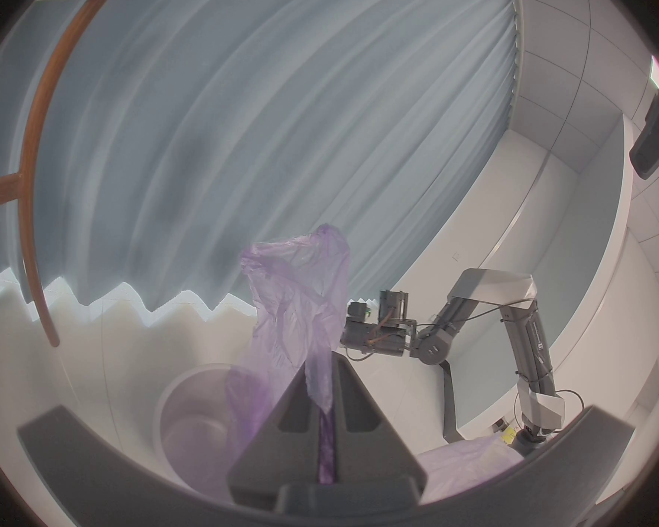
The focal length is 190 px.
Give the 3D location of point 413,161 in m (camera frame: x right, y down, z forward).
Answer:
(0.397, -0.472, 0.792)

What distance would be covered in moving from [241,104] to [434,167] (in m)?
1.05

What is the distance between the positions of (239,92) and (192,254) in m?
0.44

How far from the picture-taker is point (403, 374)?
1.16 meters

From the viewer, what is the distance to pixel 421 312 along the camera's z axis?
1.93m

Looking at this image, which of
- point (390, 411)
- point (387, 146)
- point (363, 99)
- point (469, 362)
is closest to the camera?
point (363, 99)

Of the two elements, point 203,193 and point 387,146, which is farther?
point 387,146

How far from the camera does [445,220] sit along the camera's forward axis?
1.79 meters

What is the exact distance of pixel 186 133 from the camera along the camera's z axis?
0.967 feet

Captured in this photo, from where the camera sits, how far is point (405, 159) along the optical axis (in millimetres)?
732

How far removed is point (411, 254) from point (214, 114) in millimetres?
1728

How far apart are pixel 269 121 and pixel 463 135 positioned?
122.4cm

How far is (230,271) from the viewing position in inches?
21.84

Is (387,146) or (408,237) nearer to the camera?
(387,146)

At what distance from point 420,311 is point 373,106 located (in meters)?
1.95

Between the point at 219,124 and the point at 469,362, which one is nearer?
the point at 219,124

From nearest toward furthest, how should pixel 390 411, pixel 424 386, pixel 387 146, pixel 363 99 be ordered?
pixel 363 99 < pixel 387 146 < pixel 390 411 < pixel 424 386

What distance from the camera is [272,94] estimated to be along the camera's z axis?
284mm

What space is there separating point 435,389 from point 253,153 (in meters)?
1.80

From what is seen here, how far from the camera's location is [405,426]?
731 millimetres

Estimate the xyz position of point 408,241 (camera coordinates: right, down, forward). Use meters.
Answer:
(0.604, -0.167, 1.402)

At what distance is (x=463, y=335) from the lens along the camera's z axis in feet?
5.53

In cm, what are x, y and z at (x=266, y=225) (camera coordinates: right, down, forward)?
(-17.8, -10.8, 52.0)
